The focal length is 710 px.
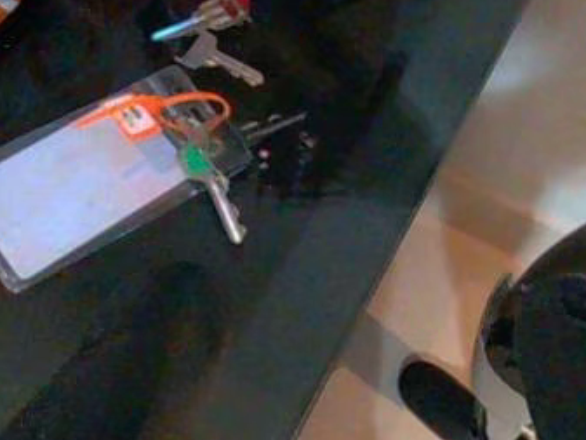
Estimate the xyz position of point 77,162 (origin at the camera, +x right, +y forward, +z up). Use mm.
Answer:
(-89, 294, 23)

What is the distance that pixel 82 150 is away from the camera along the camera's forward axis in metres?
0.296

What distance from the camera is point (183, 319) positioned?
8.5 centimetres

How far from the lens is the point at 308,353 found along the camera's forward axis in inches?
11.42

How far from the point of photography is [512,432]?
79.4cm

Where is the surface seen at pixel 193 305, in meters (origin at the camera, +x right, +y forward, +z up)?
(-0.013, 0.090, -0.011)

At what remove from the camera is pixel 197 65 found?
0.332 m

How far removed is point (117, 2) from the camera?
1.124 ft

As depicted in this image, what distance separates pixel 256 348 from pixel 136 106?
115 mm

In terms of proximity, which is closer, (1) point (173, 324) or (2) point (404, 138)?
(1) point (173, 324)

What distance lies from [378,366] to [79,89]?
0.603 metres

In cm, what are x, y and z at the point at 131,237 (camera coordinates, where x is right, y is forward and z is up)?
(-6.7, 29.4, -0.8)

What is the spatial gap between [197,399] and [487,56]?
1.017 ft

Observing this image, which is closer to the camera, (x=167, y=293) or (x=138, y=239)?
(x=167, y=293)

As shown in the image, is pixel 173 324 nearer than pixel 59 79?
Yes

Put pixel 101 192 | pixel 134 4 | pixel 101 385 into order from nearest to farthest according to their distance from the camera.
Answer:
pixel 101 385 → pixel 101 192 → pixel 134 4

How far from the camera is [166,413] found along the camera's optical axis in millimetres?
76

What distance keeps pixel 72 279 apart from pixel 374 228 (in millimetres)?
130

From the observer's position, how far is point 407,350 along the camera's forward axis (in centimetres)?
84.8

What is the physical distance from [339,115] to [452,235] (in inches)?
23.35

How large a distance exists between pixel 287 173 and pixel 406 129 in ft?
0.206

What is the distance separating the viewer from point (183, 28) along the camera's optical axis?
338mm

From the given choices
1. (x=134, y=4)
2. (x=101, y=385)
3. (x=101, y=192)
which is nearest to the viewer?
(x=101, y=385)
